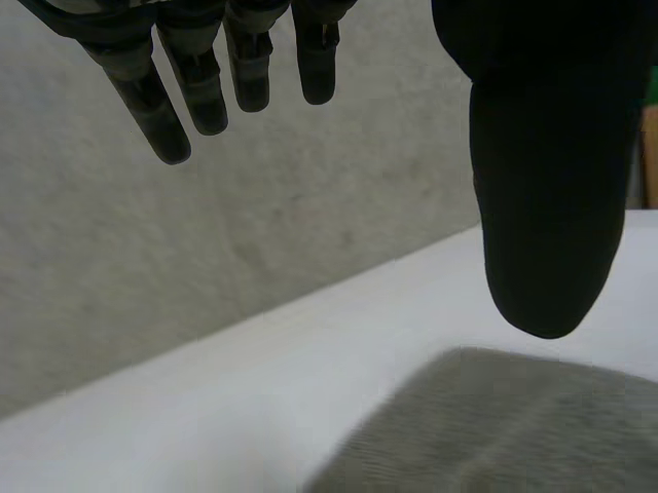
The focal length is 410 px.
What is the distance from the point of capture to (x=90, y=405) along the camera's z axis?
19.80 inches

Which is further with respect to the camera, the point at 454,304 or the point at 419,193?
the point at 419,193

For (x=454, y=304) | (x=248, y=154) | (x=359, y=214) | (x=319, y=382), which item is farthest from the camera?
(x=359, y=214)

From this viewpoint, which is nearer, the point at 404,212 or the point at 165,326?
the point at 165,326

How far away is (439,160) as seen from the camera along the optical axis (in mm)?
827

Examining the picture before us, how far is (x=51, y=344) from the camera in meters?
0.540

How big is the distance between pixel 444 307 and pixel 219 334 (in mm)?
342

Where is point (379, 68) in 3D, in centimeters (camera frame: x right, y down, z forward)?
(9.2, -33.8, 74.5)

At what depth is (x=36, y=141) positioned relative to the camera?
20.29 inches

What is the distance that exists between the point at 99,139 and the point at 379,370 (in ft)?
1.567

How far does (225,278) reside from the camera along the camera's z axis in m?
0.642

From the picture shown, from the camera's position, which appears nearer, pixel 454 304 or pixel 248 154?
pixel 454 304

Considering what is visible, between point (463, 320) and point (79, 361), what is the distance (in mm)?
518

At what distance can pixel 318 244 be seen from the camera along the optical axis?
2.340 ft

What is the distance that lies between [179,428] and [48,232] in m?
0.322

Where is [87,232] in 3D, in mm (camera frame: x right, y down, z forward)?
(-332, -24, 550)

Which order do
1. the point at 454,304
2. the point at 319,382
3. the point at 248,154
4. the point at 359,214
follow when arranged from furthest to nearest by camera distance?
the point at 359,214
the point at 248,154
the point at 454,304
the point at 319,382

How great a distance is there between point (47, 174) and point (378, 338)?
0.478 meters

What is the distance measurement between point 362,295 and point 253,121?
1.073 feet

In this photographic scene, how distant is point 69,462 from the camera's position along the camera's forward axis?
0.400m

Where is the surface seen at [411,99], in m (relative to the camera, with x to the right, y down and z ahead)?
(0.159, -0.294, 0.784)

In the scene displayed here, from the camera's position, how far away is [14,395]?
52.5cm

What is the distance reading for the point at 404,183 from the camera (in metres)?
0.789
